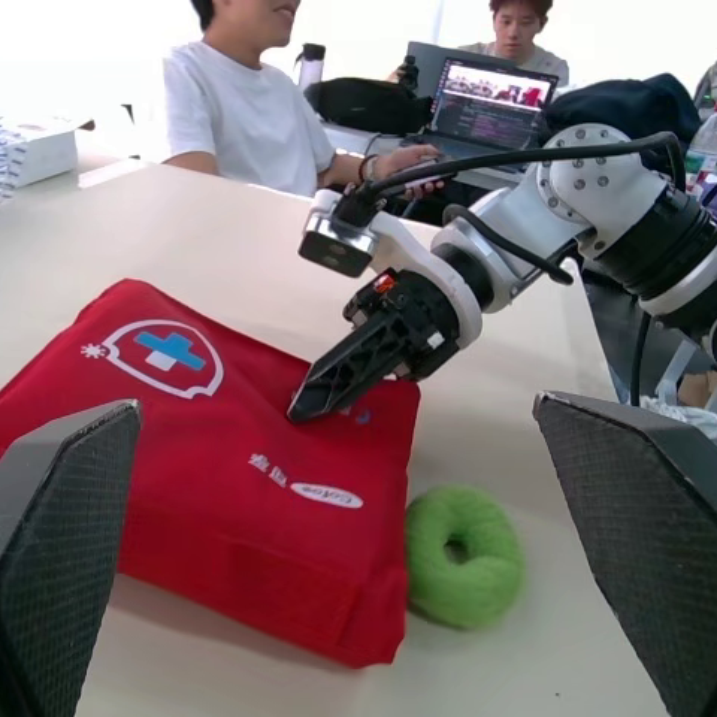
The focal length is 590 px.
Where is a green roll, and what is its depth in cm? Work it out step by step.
Location: (465, 553)
Edge pixels: (466, 487), (466, 628)
Apparent size = 628 - 487 = 141 px
Actual size ≈ 6.1 cm
Depth = focal length × actual size / apparent size = 590 × 6.1 / 141 = 25.5 cm
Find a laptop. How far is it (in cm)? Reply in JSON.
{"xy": [487, 105], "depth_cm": 146.4}
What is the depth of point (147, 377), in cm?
26.1
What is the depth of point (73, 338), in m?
0.271
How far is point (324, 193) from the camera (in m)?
0.308
